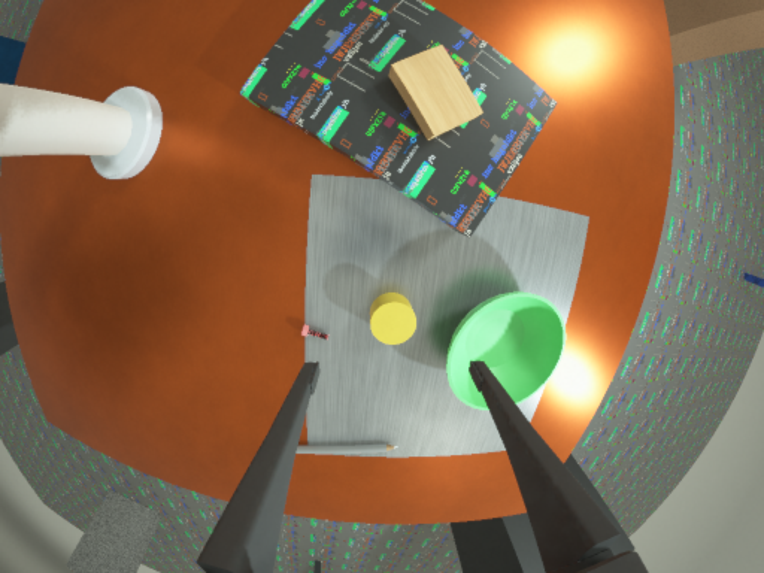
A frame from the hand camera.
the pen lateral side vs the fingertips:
left
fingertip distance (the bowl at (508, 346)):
7 inches
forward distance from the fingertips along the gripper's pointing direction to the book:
3 inches
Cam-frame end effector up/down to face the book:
up
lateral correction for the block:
right by 1 inch
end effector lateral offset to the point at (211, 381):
left by 7 inches
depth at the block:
7 inches
